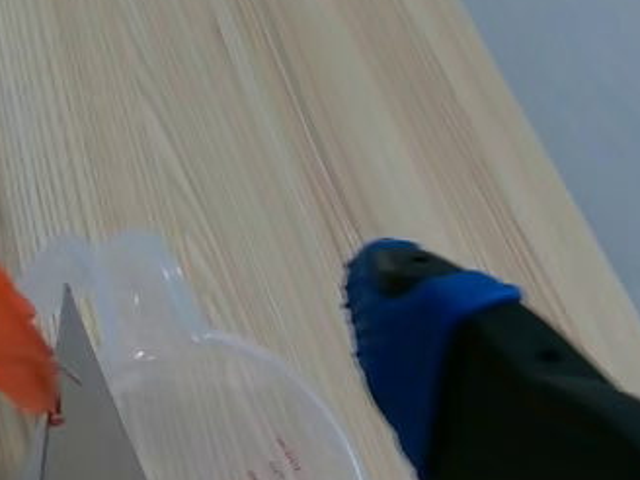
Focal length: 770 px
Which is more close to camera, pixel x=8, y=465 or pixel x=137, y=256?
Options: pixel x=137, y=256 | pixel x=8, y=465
pixel x=8, y=465
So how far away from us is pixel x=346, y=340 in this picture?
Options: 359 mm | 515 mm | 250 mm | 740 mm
359 mm
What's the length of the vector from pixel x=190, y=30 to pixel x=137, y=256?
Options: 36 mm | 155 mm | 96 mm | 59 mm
155 mm
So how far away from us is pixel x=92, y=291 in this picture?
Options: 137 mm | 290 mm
290 mm
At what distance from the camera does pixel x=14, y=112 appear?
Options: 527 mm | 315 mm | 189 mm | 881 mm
315 mm
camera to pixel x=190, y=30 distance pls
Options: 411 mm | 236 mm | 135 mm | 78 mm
411 mm
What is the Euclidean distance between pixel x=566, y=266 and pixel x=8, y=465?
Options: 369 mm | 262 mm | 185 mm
369 mm
